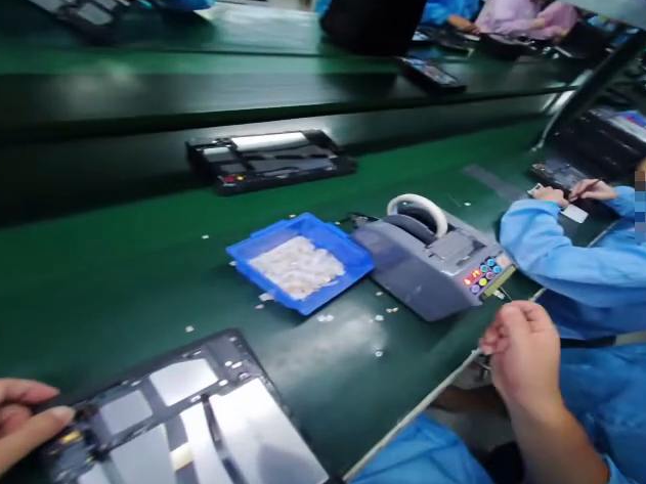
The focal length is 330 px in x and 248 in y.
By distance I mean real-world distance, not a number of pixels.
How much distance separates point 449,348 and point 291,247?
28.9 cm

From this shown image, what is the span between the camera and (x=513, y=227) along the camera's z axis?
55.6cm

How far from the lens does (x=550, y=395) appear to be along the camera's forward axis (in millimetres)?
269

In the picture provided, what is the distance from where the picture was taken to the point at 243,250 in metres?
0.445

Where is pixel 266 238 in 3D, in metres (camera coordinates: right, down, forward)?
(-0.066, -0.007, 0.456)

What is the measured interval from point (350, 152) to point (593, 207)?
647 mm

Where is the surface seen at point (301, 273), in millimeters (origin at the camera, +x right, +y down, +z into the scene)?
(-25, 56, 467)

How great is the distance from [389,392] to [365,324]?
0.106 meters

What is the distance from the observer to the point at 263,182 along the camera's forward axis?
0.561 m

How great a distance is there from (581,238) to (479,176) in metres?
0.320

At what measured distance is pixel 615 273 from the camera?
41.7 centimetres

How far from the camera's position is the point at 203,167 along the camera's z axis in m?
0.595

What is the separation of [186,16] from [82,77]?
0.402 metres

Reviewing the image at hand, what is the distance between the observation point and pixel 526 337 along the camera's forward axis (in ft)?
0.952

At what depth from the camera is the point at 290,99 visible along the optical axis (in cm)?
108.9

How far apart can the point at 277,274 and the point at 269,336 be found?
0.101m

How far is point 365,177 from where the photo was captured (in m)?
0.647

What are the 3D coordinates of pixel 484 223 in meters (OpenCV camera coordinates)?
(0.326, -0.051, 0.606)
